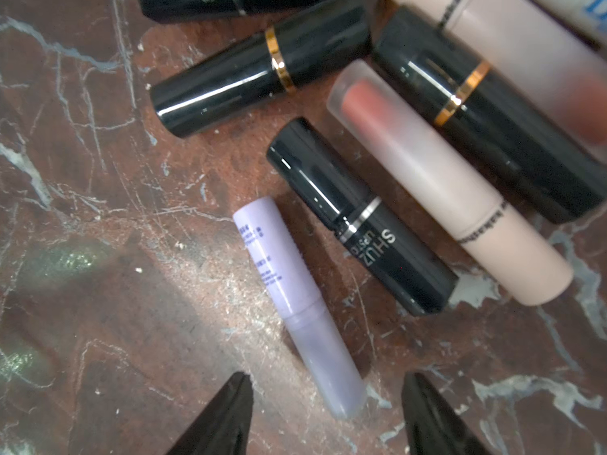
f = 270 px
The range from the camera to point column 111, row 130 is 13 cm.
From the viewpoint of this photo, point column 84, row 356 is 15 cm away.
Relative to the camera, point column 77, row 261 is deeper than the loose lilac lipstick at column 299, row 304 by 4 cm.
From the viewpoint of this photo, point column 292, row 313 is 10 cm away.
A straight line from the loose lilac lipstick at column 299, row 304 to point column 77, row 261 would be 12 cm long.
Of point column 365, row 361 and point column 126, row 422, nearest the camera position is point column 365, row 361.
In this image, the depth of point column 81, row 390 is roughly 15 cm.
